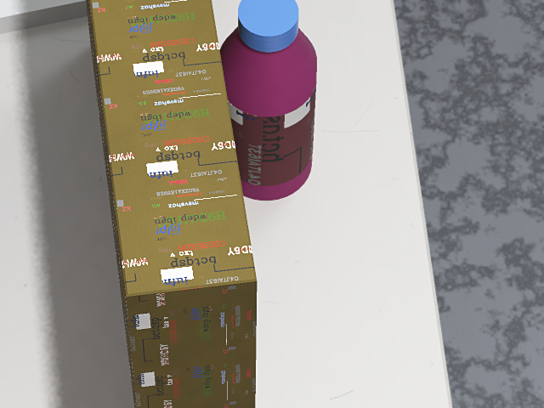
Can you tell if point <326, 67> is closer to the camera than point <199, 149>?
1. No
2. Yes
1. No
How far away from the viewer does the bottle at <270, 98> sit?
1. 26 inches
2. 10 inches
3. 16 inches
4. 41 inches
4. 41 inches
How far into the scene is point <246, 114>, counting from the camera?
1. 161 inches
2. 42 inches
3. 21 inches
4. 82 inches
2. 42 inches
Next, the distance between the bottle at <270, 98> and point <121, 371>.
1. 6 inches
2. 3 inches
1. 6 inches
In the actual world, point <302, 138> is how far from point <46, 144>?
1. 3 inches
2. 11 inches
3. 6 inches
3. 6 inches
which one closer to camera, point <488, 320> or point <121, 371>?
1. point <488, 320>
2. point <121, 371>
2. point <121, 371>
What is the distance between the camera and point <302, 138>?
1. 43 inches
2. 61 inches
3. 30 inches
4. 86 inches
1. 43 inches
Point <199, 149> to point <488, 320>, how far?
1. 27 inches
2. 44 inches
2. 44 inches
